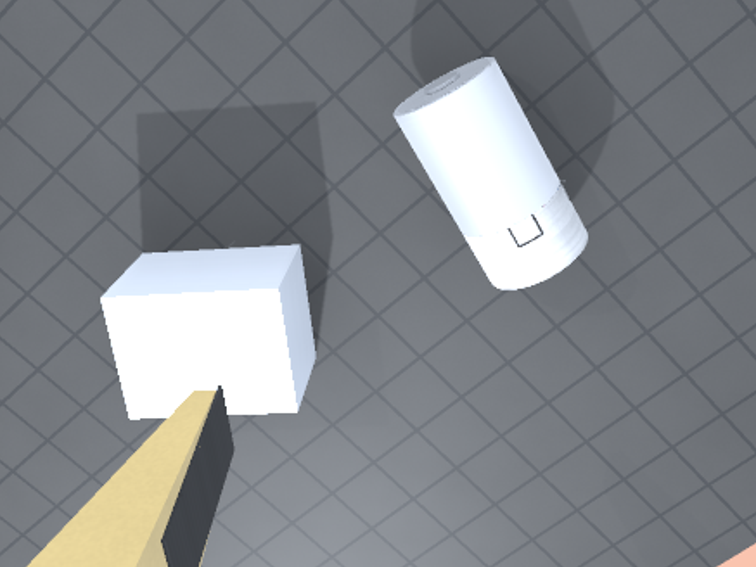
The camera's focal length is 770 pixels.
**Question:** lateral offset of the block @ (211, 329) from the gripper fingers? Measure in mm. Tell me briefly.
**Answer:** Best guess: 80 millimeters to the left.

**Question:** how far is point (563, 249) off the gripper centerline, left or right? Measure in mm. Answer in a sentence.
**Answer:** It comes to 24 millimeters to the right.

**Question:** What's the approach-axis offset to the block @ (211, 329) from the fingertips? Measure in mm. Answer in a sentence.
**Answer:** The block @ (211, 329) is 80 millimeters ahead.

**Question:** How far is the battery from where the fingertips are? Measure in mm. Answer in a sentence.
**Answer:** The fingertips are 83 millimeters from the battery.

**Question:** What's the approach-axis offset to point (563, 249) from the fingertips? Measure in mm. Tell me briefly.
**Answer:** About 81 millimeters, forward only.

